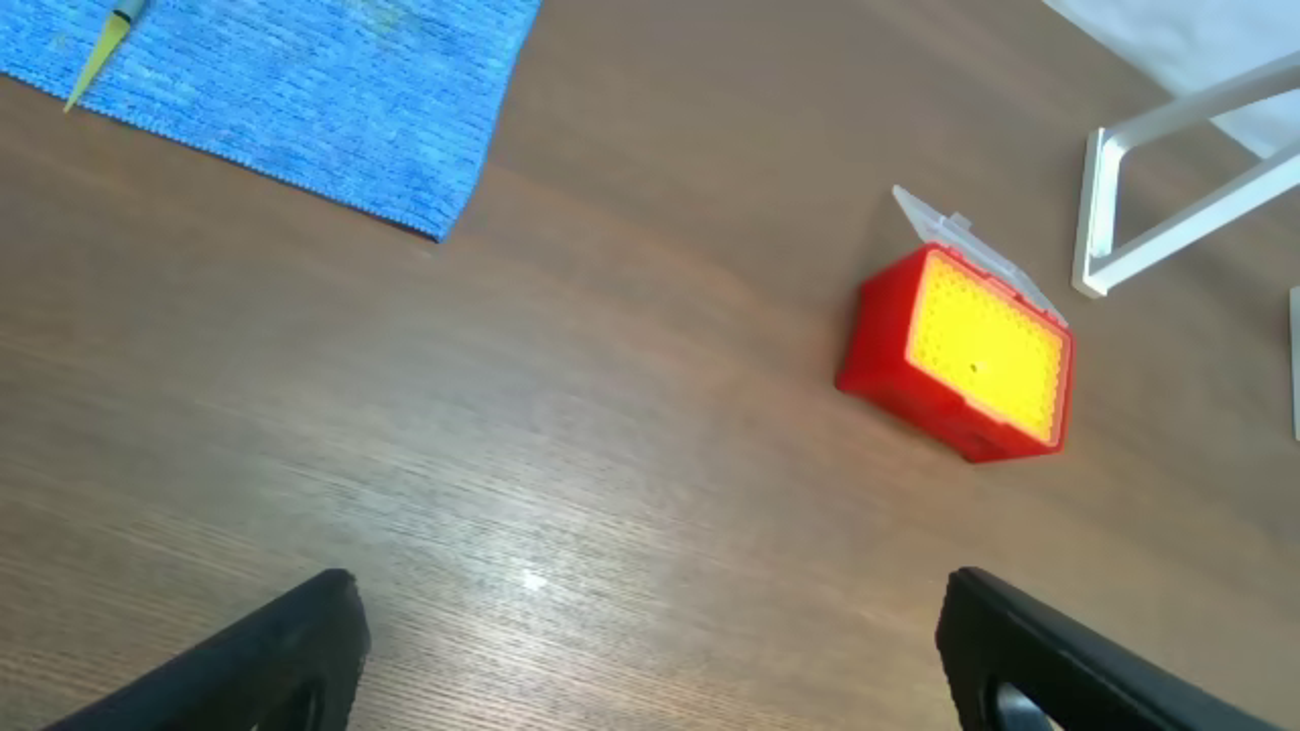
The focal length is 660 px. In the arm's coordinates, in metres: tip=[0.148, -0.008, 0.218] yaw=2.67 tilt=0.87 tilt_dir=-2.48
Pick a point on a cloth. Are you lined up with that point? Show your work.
Cloth: at (348, 92)
Going straight down, the gripper lands at: (441, 575)
Offset right in the picture: about -0.073 m
Offset up in the picture: about 0.231 m
Picture right, in the arm's axes = (cos(yaw), sin(yaw)) = (cos(2.67), sin(2.67)) = (-0.891, 0.454)
Picture up, in the arm's axes = (-sin(yaw), cos(yaw)) = (-0.454, -0.891)
Move = offset right * picture right + offset up * picture up = -0.073 * (-0.891, 0.454) + 0.231 * (-0.454, -0.891) = (-0.040, -0.239) m
New position = tip + move = (0.148, -0.008) + (-0.040, -0.239) = (0.108, -0.247) m
Length of the move = sqrt((-0.040)^2 + (-0.239)^2) = 0.242 m
Lined up (within 0.02 m)? 0.242 >= 0.02, so no
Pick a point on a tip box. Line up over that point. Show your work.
Tip box: at (965, 360)
Going straight down, the gripper lands at: (441, 575)
Offset right in the picture: about 0.270 m
Offset up in the picture: about 0.125 m
Picture right, in the arm's axes = (cos(yaw), sin(yaw)) = (cos(2.67), sin(2.67)) = (-0.891, 0.454)
Picture up, in the arm's axes = (-sin(yaw), cos(yaw)) = (-0.454, -0.891)
Move = offset right * picture right + offset up * picture up = 0.270 * (-0.891, 0.454) + 0.125 * (-0.454, -0.891) = (-0.297, 0.011) m
New position = tip + move = (0.148, -0.008) + (-0.297, 0.011) = (-0.149, 0.003) m
Length of the move = sqrt((-0.297)^2 + 0.011^2) = 0.297 m
Lined up to begin with (within 0.02 m)? 0.297 >= 0.02, so no
